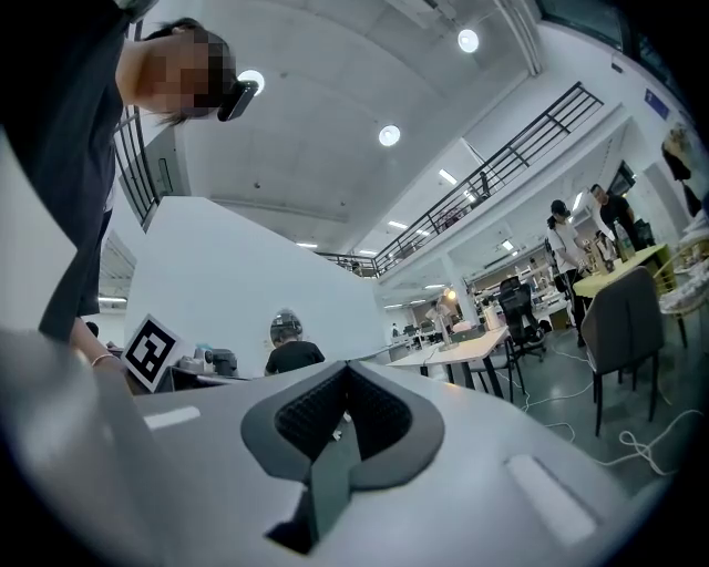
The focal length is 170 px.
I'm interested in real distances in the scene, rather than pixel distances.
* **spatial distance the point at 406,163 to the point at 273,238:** 4.47 meters
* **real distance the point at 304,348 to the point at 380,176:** 5.78 meters
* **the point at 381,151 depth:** 4.47 meters
